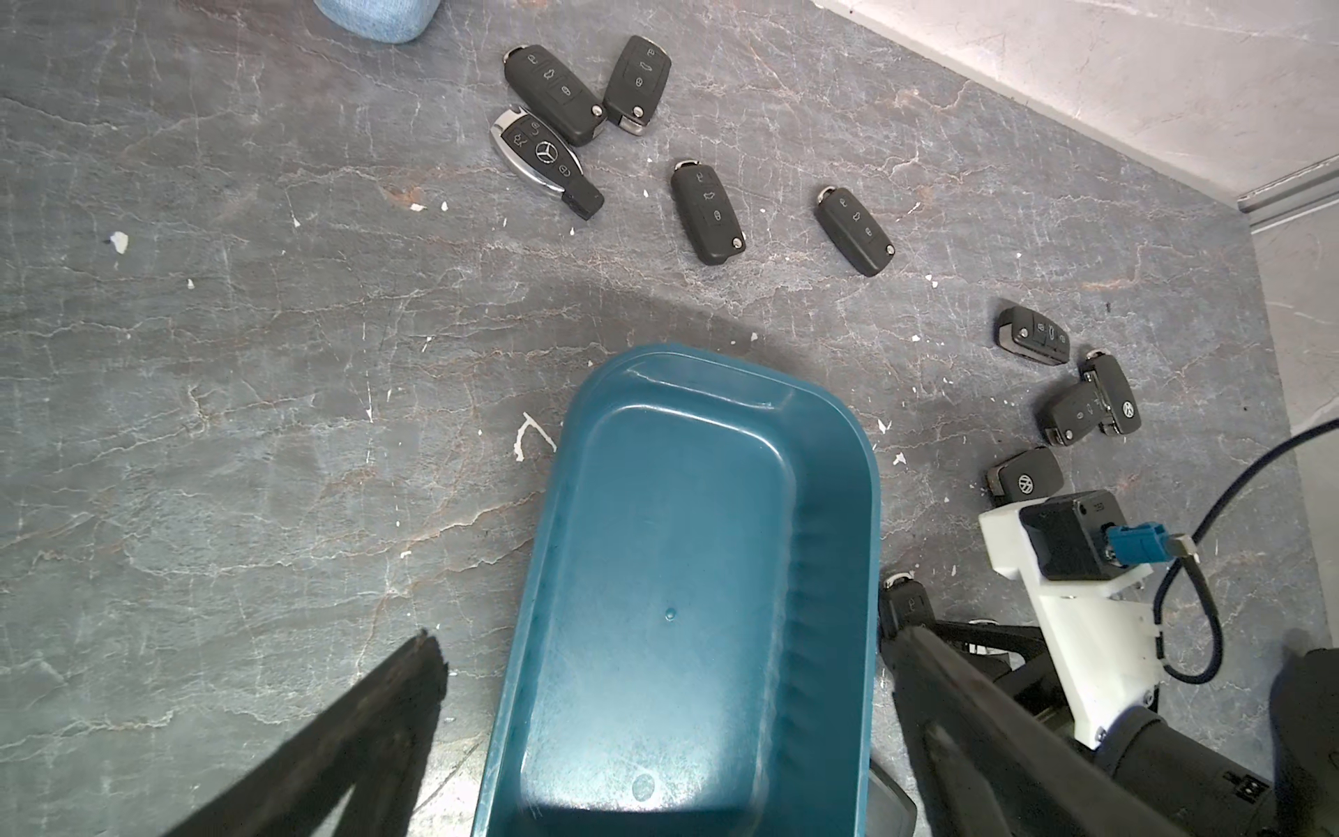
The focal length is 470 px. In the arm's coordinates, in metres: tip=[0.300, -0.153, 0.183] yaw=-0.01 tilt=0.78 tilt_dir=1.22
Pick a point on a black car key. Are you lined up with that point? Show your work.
Black car key: at (551, 88)
Spot straight below the gripper: (570, 584)
Gap right in the picture ~ -0.027 m
Gap up in the picture ~ 0.272 m
Picture right, in the arm's axes = (cos(yaw), sin(yaw)) = (cos(-0.01), sin(-0.01)) = (1.000, -0.010)
Picture up, in the arm's axes = (-sin(yaw), cos(yaw)) = (0.010, 1.000)
Move = gap right * picture right + gap up * picture up = -0.027 * (1.000, -0.010) + 0.272 * (0.010, 1.000) = (-0.024, 0.272) m
New position = tip + move = (0.300, -0.153) + (-0.024, 0.272) = (0.276, 0.119) m
Length of the move = sqrt((-0.024)**2 + 0.272**2) = 0.273 m
Lined up (within 0.02 m)? 0.273 >= 0.02, so no
